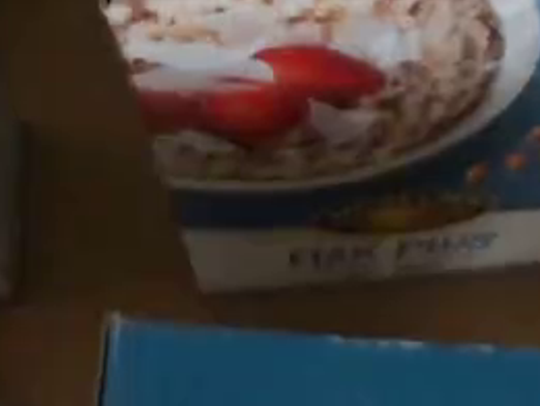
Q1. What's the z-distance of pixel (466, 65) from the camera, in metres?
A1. about 0.252 metres

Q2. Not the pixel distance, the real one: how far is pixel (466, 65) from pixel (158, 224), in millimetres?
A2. about 185 millimetres

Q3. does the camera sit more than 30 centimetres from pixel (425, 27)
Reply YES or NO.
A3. NO

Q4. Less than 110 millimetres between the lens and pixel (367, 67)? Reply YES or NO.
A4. NO

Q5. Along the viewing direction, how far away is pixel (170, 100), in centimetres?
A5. about 25.7 centimetres

